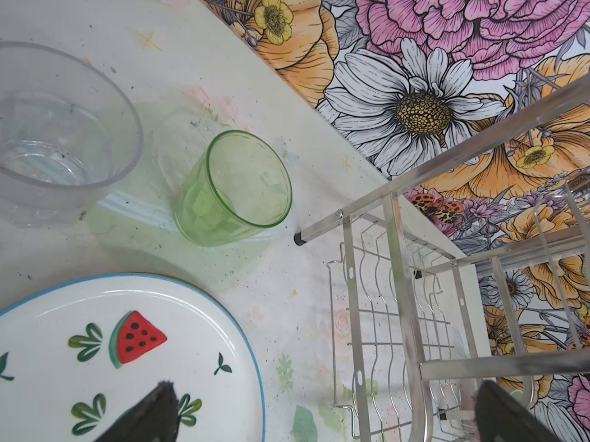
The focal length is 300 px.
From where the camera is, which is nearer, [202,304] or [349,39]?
[202,304]

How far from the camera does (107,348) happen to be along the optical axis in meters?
0.22

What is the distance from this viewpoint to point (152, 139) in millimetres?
318

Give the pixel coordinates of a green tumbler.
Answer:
[235,188]

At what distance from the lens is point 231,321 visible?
10.97 inches

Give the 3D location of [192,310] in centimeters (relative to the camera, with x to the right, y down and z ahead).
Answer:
(-8.5, 7.1, 26.7)

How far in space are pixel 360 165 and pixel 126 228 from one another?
41.4 cm

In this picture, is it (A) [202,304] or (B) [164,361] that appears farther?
(A) [202,304]

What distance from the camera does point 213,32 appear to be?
1.401 ft

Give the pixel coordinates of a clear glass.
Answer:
(37, 126)

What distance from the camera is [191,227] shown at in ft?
0.92

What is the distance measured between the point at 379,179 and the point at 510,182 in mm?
300

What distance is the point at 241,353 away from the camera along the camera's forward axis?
0.28 meters

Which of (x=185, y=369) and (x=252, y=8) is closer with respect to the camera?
(x=185, y=369)

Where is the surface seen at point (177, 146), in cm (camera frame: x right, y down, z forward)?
(-11.9, -7.2, 33.3)

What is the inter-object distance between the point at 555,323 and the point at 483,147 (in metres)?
0.74

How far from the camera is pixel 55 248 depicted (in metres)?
0.24

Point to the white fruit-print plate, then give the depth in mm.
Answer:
[60, 366], 205 mm

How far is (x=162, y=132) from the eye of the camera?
12.90 inches

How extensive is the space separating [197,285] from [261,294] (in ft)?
0.23
